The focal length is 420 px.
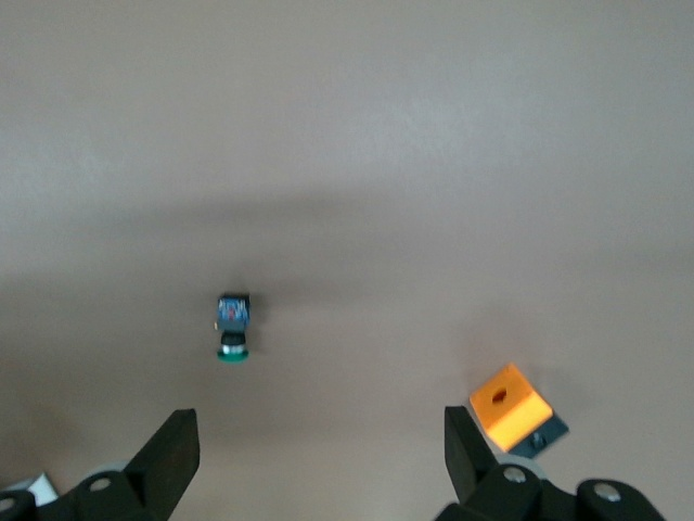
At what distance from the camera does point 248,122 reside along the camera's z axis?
469 mm

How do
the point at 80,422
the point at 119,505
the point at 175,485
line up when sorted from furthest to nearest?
the point at 80,422 → the point at 175,485 → the point at 119,505

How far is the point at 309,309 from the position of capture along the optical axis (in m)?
0.52

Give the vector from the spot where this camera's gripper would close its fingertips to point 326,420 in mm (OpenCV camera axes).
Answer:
(-19, 148, 387)

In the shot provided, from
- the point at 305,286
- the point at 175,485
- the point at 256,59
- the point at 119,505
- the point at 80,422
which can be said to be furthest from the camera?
the point at 80,422

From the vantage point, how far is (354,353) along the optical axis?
529 millimetres

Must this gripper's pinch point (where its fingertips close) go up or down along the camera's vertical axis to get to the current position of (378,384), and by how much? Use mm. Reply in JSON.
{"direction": "down", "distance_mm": 97}

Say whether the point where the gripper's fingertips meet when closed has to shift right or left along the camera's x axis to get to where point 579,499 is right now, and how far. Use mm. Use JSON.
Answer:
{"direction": "right", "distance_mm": 65}

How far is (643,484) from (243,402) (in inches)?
21.60

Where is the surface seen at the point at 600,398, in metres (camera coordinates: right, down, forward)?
(0.323, 0.176, 0.535)

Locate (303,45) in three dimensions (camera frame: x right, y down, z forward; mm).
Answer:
(-50, -234, 449)

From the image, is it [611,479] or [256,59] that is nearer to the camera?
[256,59]

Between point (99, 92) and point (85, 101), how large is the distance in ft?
0.06

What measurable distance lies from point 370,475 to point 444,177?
406 millimetres

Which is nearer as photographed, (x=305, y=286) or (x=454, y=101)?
(x=454, y=101)

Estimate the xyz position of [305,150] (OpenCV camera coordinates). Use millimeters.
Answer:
(-50, -127, 475)

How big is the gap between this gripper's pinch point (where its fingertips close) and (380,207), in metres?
0.35

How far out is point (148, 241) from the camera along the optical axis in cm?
50.3

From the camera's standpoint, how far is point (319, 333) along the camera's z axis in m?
0.52

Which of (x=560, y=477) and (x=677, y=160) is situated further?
(x=560, y=477)

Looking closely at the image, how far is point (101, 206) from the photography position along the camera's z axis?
1.622 feet

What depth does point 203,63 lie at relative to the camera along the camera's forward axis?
45.6cm

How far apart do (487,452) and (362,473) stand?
1.677ft

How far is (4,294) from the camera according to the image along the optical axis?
522mm

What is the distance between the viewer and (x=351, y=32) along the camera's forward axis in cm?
44.5

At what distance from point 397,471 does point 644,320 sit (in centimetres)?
37.0

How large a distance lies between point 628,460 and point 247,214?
1.935ft
